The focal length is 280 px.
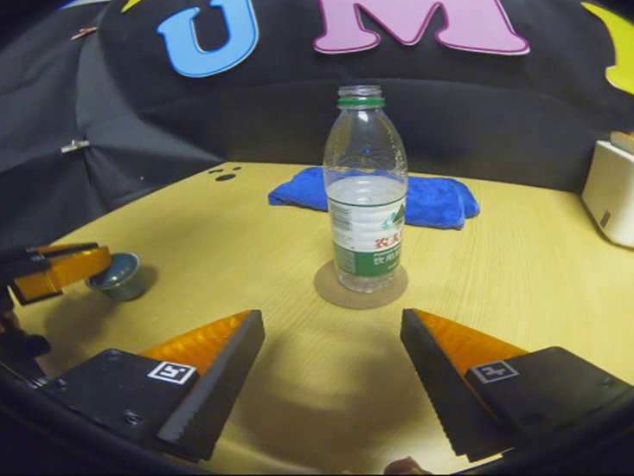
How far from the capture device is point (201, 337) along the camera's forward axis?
114 millimetres

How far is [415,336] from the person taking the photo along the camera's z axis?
125mm

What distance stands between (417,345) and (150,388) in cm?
11.6

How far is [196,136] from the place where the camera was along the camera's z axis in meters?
0.787

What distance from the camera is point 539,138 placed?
429 millimetres

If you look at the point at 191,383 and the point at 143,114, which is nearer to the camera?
the point at 191,383

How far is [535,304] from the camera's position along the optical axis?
213 millimetres

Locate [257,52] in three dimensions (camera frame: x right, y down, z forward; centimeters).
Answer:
(-14.7, -50.6, 53.9)

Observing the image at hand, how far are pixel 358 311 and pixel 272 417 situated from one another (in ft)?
0.447

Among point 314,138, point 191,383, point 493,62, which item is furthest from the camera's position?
point 314,138

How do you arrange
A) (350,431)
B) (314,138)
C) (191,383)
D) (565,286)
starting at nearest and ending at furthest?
1. (191,383)
2. (350,431)
3. (565,286)
4. (314,138)

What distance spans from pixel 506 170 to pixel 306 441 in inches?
25.81

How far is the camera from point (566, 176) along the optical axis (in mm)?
443

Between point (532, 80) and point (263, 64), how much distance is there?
23.64 inches

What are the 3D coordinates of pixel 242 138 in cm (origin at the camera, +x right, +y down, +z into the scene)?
(-21.0, -31.7, 74.2)

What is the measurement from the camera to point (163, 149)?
2.628 ft

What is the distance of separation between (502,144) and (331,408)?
2.017 ft

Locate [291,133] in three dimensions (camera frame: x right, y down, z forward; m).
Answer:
(-0.064, -0.301, 0.680)

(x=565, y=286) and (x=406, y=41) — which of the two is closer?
(x=565, y=286)

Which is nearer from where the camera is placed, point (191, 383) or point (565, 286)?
point (191, 383)

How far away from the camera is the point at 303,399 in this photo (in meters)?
0.173

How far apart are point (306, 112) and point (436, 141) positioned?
0.311 metres

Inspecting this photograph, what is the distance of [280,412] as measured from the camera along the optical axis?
163 millimetres
